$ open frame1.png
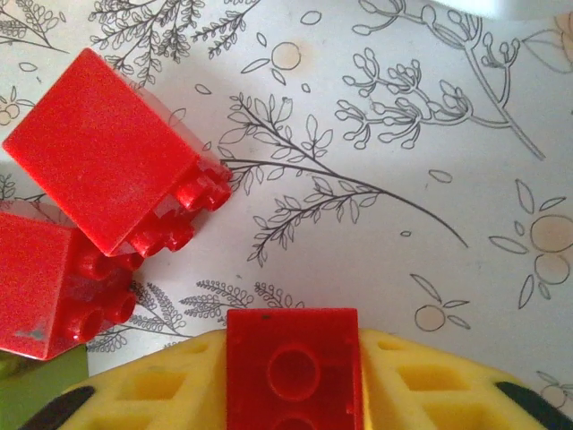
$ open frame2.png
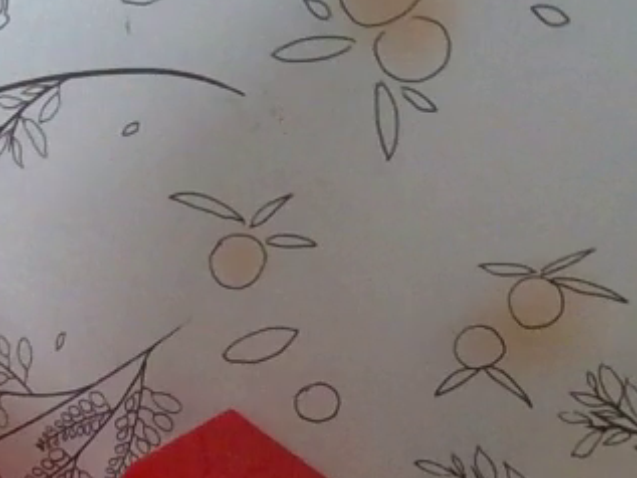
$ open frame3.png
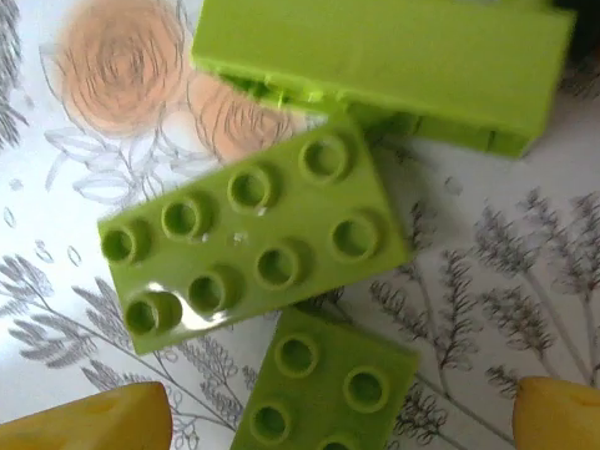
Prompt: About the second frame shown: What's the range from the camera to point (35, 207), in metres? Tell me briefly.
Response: I'd say 0.119 m.

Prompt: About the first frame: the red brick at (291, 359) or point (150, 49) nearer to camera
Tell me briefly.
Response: The red brick at (291, 359) is closest.

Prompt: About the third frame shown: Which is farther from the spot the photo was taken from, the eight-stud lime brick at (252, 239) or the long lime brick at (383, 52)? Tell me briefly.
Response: The eight-stud lime brick, it's more distant.

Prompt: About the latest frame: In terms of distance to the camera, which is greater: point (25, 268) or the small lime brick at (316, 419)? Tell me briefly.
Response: Point (25, 268) is more distant.

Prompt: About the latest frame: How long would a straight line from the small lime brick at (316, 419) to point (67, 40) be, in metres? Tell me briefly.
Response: Roughly 0.120 m.

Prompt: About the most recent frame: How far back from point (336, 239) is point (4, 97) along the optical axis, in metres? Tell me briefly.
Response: The gap is 0.054 m.

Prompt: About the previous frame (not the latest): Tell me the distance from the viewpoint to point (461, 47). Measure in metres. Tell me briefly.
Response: 0.104 m from the camera.

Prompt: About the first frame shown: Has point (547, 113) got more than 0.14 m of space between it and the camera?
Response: no

